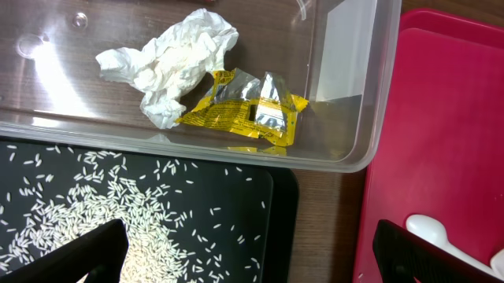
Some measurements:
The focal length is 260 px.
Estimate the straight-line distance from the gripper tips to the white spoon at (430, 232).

0.266 m

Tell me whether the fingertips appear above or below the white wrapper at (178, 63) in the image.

below

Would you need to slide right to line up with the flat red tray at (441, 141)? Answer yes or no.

yes

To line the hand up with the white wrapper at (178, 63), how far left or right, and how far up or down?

0.055 m to the left / 0.042 m up

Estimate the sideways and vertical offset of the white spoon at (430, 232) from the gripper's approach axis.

0.190 m to the right / 0.133 m down

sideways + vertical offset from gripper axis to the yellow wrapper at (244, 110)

0.006 m to the left / 0.008 m up

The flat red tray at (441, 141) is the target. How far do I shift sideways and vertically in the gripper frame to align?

0.210 m to the right / 0.051 m down

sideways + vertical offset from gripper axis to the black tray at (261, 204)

0.008 m to the right / 0.085 m down

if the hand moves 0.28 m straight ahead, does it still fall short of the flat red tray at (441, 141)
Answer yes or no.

no

